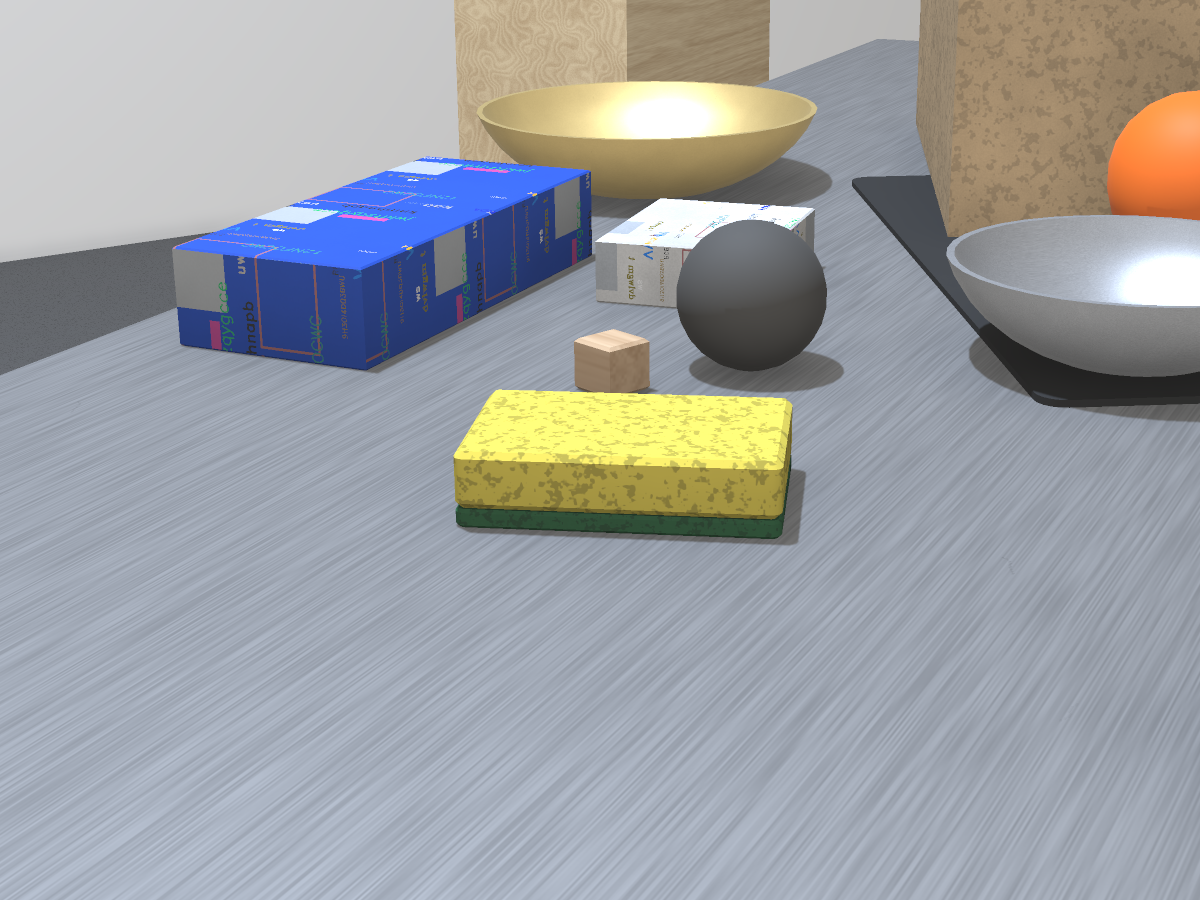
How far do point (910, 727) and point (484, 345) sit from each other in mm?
352

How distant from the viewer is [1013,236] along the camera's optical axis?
2.647 feet

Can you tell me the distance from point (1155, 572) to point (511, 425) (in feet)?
0.653

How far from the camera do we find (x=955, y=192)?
0.938 meters

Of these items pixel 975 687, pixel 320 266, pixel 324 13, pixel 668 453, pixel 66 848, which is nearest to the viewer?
pixel 66 848

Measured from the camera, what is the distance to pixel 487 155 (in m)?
2.575

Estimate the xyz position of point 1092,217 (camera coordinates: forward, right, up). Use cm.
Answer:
(81.7, 20.2, 9.5)

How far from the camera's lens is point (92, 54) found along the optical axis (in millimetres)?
4015

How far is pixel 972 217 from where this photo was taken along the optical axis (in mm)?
941

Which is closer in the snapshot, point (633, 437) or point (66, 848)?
point (66, 848)

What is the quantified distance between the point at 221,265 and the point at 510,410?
0.632 feet

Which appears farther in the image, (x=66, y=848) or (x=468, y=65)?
(x=468, y=65)

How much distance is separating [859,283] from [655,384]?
0.560 ft

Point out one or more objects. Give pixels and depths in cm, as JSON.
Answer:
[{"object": "sponge", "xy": [626, 464], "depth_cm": 59.5}, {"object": "bowl", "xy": [649, 119], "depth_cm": 114.7}]

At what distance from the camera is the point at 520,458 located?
600 millimetres

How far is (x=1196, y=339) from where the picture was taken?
69.6 cm

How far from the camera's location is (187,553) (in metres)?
0.593

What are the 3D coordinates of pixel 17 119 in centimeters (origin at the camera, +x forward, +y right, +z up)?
(397.0, -115.9, 65.8)
